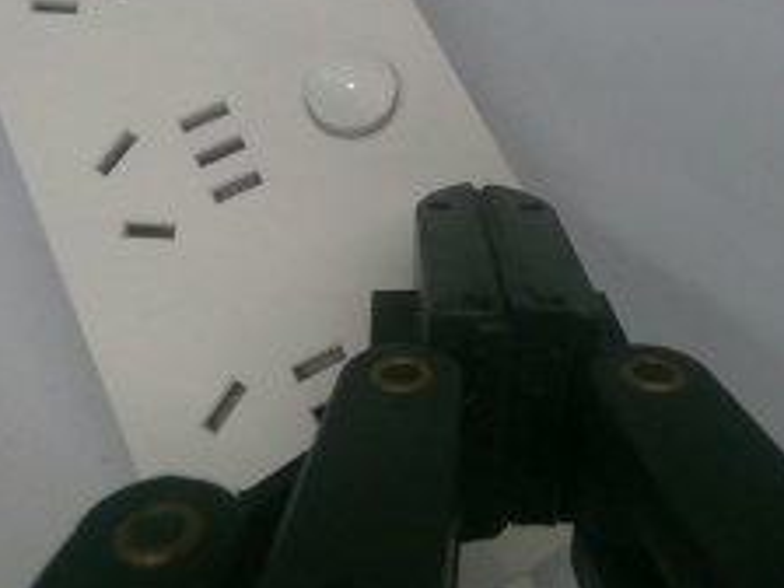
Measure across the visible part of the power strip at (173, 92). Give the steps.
Physical span: about 6.5 cm
Edges: (17, 153), (412, 0)
Apparent span = sqrt((412 - 17)^2 + (153 - 0)^2) = 424 px
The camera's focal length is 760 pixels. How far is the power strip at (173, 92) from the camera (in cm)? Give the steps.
Distance from the camera = focal length * physical span / apparent span = 760 * 6.5 / 424 = 11.7 cm
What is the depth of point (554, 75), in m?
0.154
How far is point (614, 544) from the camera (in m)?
0.065
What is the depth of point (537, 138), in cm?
15.0
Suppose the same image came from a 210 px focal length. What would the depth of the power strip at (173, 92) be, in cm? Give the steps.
Distance from the camera = focal length * physical span / apparent span = 210 * 6.5 / 424 = 3.2 cm
